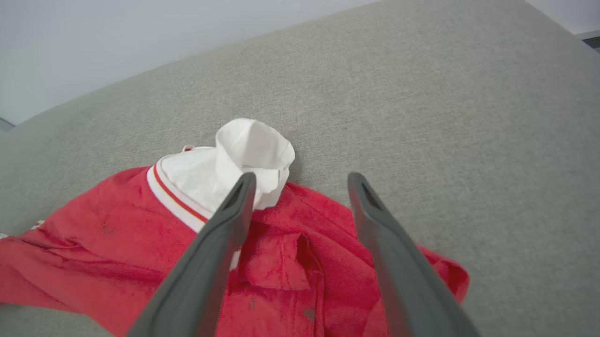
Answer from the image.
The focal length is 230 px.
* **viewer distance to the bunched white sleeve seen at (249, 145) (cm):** 16.5
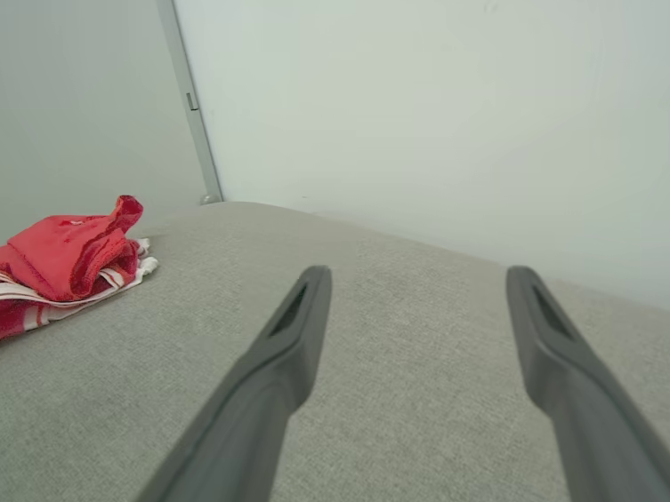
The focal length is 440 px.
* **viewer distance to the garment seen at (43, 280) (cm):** 44.1
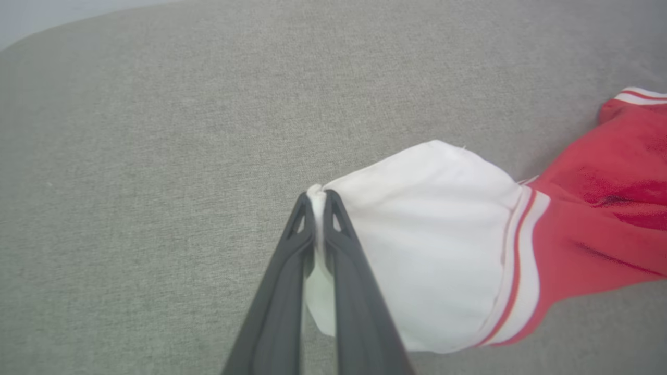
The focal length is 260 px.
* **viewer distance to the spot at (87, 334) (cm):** 15.2
